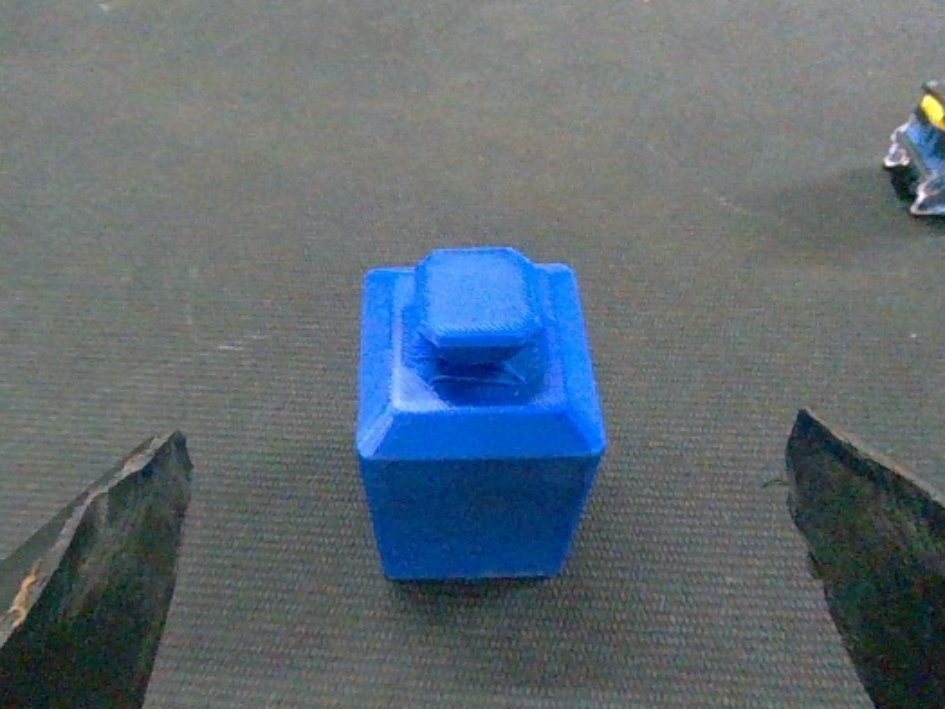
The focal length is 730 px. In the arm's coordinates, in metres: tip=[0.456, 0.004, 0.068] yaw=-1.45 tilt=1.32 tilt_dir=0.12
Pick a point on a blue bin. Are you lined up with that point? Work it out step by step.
Blue bin: at (478, 419)
Where the gripper would land if it went straight down: (471, 682)
Gap right in the image ≈ 0.001 m
Gap up in the image ≈ 0.021 m
Image right, in the arm's axes = (cos(yaw), sin(yaw)) = (cos(-1.45), sin(-1.45)) = (0.121, -0.993)
Image up, in the arm's axes = (-sin(yaw), cos(yaw)) = (0.993, 0.121)
Move = gap right * image right + gap up * image up = 0.001 * (0.121, -0.993) + 0.021 * (0.993, 0.121) = (0.021, 0.002) m
Target = tip + move = (0.456, 0.004) + (0.021, 0.002) = (0.477, 0.006) m
Distance to move = sqrt(0.021^2 + 0.002^2) = 0.021 m
Lined up (within 0.02 m)? 0.021 >= 0.02, so no
